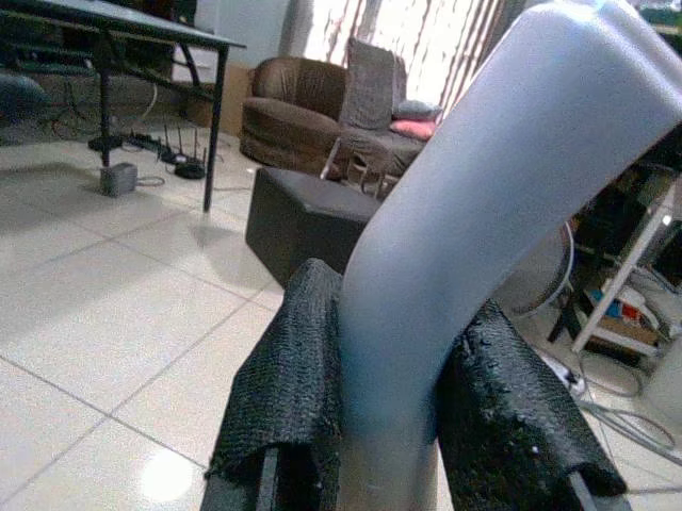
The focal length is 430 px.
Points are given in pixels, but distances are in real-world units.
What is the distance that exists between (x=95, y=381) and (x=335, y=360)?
965mm

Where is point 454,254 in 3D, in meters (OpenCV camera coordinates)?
(0.016, 0.000, 0.063)

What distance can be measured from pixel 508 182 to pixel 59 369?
102.5 cm

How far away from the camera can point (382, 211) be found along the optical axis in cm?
7.3

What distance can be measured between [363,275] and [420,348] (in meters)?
0.01

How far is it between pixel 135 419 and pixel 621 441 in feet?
3.73

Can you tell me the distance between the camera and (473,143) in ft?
0.20

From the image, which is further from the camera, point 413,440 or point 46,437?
point 46,437

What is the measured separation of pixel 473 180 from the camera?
0.202 ft

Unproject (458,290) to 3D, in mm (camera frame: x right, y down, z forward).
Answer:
(17, 6, 65)

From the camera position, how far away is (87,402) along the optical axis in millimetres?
813

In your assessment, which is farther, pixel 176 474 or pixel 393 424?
pixel 176 474

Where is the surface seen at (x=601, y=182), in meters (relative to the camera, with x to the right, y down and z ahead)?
(0.038, -0.010, 0.063)

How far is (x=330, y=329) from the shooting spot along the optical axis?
0.07 metres

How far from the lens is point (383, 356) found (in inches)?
2.71

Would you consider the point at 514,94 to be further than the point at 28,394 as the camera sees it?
No

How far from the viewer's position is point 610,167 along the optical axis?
0.06 meters

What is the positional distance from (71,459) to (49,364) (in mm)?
237

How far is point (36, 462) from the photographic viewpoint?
702mm

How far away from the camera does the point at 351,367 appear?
0.07 meters
